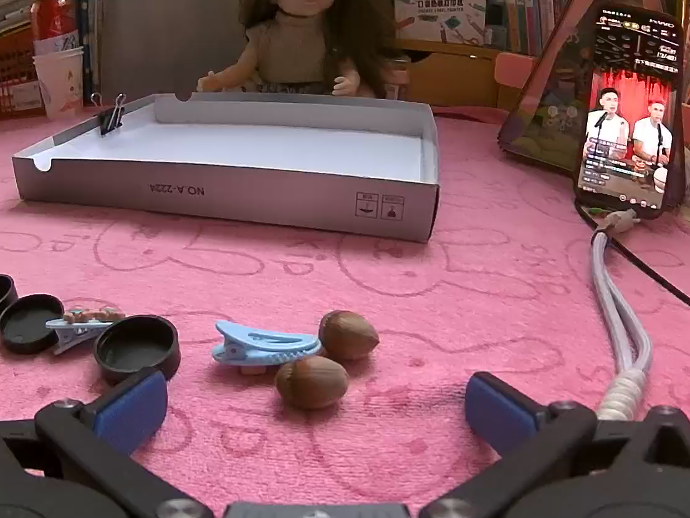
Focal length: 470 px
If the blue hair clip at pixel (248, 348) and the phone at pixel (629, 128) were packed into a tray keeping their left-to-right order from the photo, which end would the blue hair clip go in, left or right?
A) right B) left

B)

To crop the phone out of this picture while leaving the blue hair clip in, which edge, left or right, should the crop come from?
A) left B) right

B)

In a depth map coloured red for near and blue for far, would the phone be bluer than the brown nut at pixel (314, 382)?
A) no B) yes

B)

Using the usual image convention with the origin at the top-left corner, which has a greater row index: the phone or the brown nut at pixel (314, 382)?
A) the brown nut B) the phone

A)

